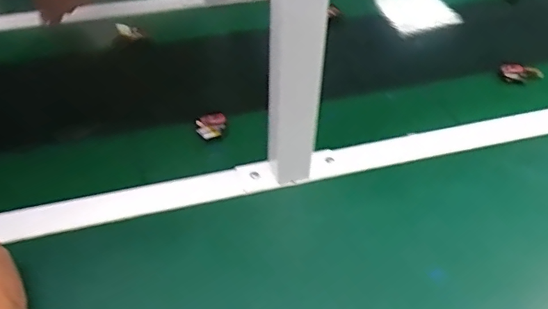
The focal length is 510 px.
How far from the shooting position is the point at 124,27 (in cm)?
79.7

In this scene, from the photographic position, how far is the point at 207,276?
48.6cm

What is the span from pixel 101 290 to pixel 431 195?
33.7 cm

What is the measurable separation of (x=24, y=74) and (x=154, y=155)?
0.370 meters

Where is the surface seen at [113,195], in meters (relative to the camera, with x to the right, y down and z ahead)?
(-0.178, 0.045, 0.560)

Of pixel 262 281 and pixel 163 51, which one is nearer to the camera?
pixel 262 281

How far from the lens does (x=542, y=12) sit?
1538 mm

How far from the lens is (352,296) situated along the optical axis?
0.504m

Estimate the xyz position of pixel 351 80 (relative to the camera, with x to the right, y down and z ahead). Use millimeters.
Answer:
(117, -112, 761)

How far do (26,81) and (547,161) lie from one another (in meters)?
0.788

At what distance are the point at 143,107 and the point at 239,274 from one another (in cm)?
58.8

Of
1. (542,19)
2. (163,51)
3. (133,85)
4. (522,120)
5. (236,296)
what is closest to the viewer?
(236,296)

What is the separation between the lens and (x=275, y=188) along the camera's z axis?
0.568 m

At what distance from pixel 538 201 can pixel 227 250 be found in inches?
13.26

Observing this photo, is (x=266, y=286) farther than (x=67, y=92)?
No

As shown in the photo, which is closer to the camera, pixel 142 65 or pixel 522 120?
pixel 522 120

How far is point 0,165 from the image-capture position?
577mm

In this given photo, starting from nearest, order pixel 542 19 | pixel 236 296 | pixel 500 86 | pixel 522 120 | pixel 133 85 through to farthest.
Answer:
pixel 236 296, pixel 522 120, pixel 500 86, pixel 133 85, pixel 542 19

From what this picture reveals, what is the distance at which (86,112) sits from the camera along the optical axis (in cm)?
98.0

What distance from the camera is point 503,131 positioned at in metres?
0.639

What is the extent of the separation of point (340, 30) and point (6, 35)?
543 mm

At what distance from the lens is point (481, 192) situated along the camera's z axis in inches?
20.73

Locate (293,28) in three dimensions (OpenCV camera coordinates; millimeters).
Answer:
(17, -110, 441)
